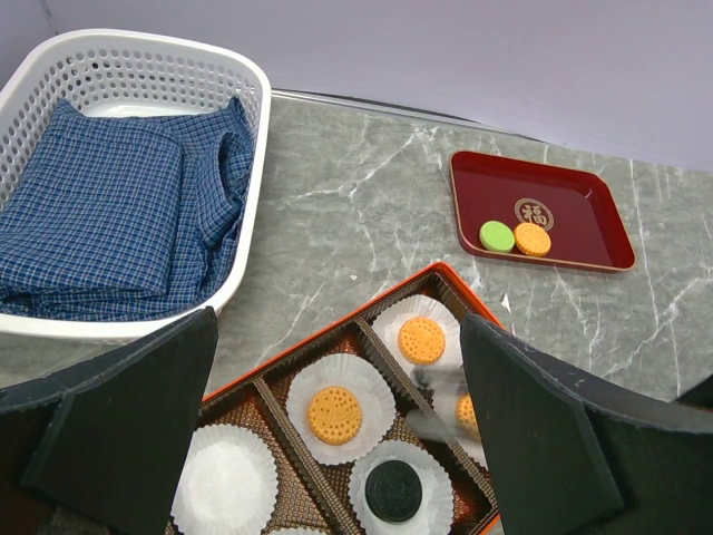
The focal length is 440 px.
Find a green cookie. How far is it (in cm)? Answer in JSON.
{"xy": [498, 235], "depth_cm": 53.0}
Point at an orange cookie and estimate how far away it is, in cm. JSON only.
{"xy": [531, 240], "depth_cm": 53.3}
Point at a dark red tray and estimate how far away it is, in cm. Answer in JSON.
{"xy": [580, 212], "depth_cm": 59.7}
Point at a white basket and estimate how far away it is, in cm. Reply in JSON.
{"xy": [134, 66], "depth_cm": 49.8}
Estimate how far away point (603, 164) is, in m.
0.668
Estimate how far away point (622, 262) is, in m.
0.553
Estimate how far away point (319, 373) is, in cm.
39.4
